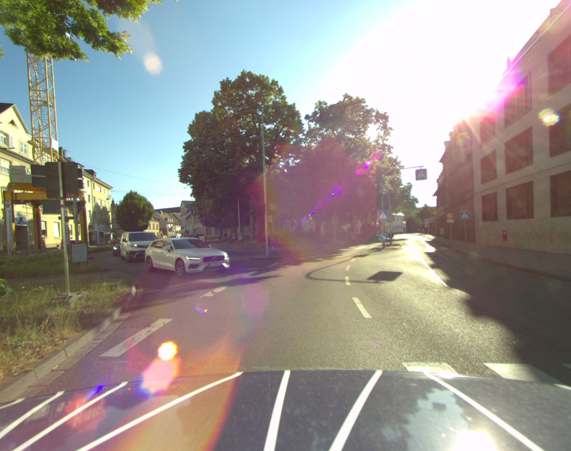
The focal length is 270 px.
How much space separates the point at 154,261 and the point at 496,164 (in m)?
23.5

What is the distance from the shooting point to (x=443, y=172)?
140 ft

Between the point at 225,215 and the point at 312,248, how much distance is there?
2178 cm

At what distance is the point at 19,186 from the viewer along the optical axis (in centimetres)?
2808

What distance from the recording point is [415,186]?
54.4m

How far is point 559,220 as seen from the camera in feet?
42.5

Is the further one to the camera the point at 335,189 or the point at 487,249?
the point at 335,189

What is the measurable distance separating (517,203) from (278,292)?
1795 centimetres

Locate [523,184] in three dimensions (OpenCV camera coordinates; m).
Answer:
(14.01, -2.40, 15.98)

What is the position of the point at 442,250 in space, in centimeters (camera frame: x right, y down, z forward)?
(1240, 202, 2132)

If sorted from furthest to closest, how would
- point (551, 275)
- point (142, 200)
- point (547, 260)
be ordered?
point (142, 200)
point (547, 260)
point (551, 275)

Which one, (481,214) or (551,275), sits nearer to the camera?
(551,275)

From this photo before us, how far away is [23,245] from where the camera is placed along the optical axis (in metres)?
34.9

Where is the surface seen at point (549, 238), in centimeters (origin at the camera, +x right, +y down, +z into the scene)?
(1339, 66, 1365)

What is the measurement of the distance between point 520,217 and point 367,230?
109 feet

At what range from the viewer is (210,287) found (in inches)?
336

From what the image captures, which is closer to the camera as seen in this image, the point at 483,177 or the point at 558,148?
the point at 558,148

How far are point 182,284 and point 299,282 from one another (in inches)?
155

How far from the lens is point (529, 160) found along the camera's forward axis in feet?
51.9

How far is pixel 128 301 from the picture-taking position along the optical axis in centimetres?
639

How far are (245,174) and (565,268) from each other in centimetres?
2009

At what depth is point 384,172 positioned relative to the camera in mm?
30847

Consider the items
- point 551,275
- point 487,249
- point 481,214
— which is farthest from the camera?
point 481,214
